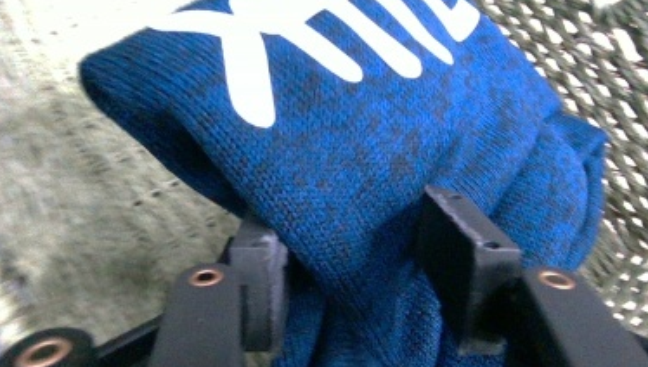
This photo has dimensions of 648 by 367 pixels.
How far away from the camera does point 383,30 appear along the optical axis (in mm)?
117

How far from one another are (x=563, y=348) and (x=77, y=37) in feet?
0.794

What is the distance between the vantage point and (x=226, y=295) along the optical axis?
0.211 feet

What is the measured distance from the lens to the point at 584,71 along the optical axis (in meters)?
0.214

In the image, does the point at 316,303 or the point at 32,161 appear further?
the point at 32,161

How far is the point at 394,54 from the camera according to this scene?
0.374 feet

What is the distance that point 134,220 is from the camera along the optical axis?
191 millimetres

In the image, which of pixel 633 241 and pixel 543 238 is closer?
pixel 543 238

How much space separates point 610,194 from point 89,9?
1.074 ft

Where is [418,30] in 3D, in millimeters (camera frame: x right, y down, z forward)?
(31, -51, 126)

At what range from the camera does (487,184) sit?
116mm

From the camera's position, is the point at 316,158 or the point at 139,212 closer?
the point at 316,158

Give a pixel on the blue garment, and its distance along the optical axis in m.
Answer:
[364, 141], 0.097 m

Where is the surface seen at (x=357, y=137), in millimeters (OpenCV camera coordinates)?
(9, -12, 96)

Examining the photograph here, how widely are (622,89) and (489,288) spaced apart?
0.195 meters

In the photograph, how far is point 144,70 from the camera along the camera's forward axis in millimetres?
86

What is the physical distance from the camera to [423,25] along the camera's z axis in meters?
0.129

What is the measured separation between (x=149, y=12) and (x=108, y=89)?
0.149 m
